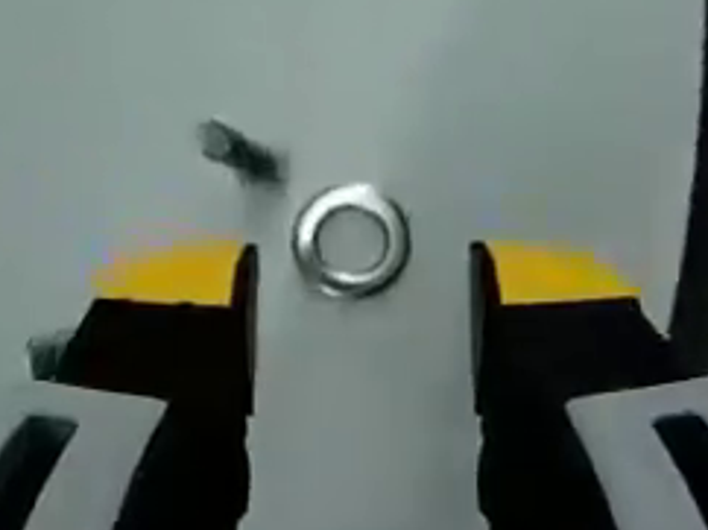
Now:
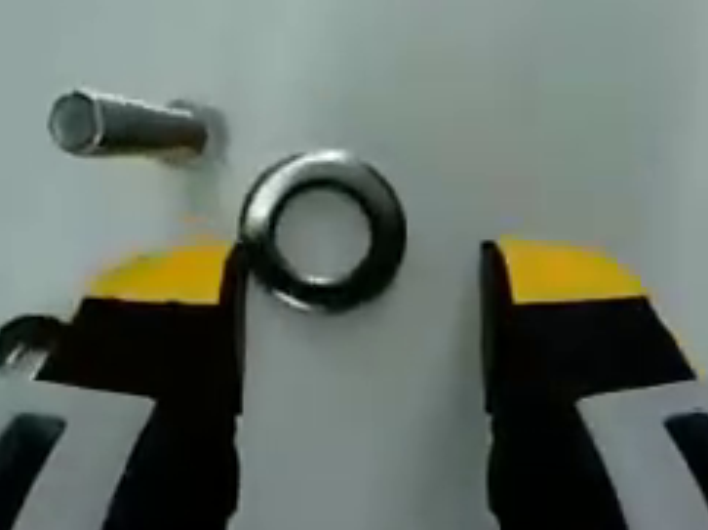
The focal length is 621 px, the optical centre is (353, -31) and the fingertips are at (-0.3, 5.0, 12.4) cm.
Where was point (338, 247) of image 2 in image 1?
[363, 252]
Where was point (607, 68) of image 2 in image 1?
[570, 138]
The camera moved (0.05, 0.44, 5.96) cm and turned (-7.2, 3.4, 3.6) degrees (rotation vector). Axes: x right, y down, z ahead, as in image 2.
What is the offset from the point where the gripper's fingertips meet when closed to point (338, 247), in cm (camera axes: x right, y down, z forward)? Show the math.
Match in image 1: (363, 252)
Lens distortion: too large to triangulate
Estimated depth ≈ 12.8 cm
Right of the camera ≈ -0.3 cm
Down from the camera ≈ 6.2 cm
From the fingertips = (right, down, depth) - fingertips = (-0.3, 6.2, 12.8) - (-0.3, 5.0, 12.4) = (0.0, 1.2, 0.4) cm
If I closed now, would that point be between the fingertips? maybe
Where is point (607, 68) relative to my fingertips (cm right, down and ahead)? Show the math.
Match in image 1: (570, 138)
Lens distortion: significant, but it mostly cancels in the depth
Without the rotation = (570, 138) rotated by (7.2, -3.4, -3.6) degrees = (532, 42)
Disparity in x = 532 - 607 = -75 px
Pixels from centre = 532 - 353 = 179 px
Depth = (focal length * move right - pixels from centre * move ahead) / disparity = (621 * 0.05 - 179 * 5.96) / (-75) = (31.05 - 1066.84) / (-75) = -1035.79 / (-75) = 13.8 cm
Right of the camera ≈ 6.1 cm
Down from the camera ≈ 2.4 cm
From the fingertips = (right, down, depth) - fingertips = (6.1, 2.4, 13.8) - (-0.3, 5.0, 12.4) = (6.4, -2.6, 1.4) cm
If I closed now, would that point be between the fingertips? no
